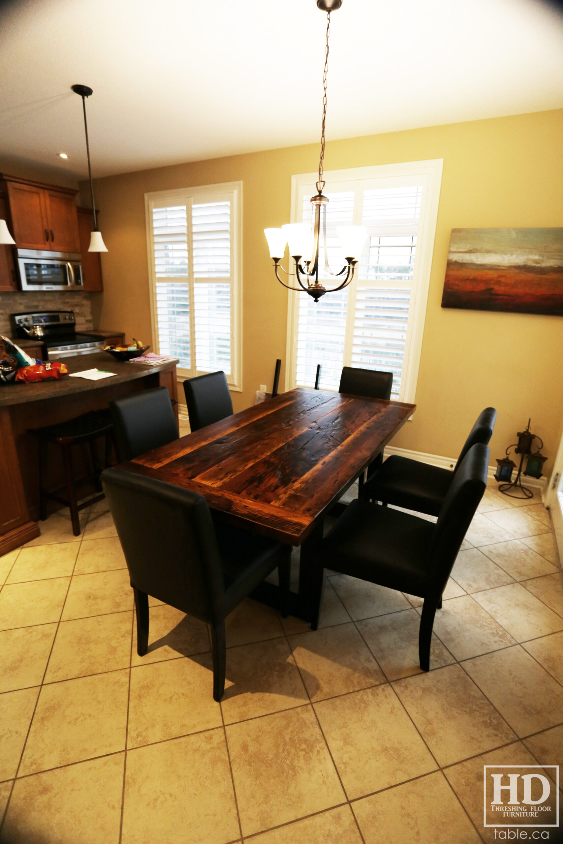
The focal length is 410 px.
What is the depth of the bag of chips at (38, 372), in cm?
246.7
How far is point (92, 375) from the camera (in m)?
2.658
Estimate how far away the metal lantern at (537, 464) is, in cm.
314.3
